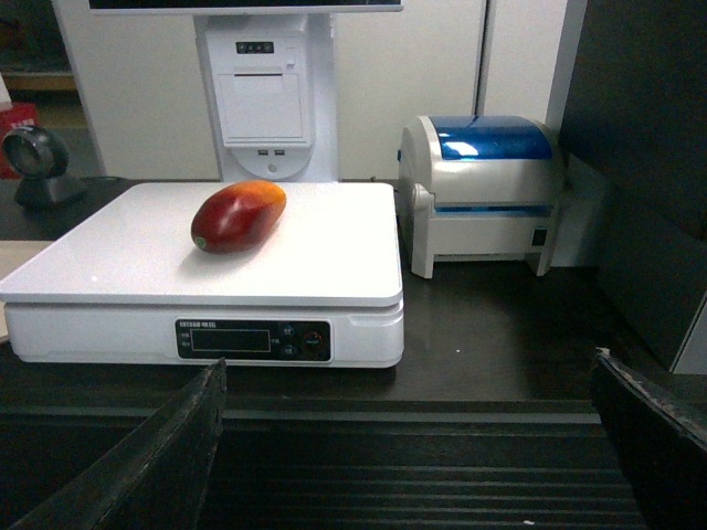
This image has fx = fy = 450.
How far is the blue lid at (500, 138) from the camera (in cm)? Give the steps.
True span ≈ 12.1 cm
Opposite edges: (439, 138), (545, 138)
Apparent span = 545 − 439 = 106 px
Distance from the camera = focal length × true span / apparent span = 450 × 12.1 / 106 = 51.4 cm
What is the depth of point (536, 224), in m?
0.520
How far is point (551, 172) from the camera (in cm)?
49.6
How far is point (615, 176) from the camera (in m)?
0.385
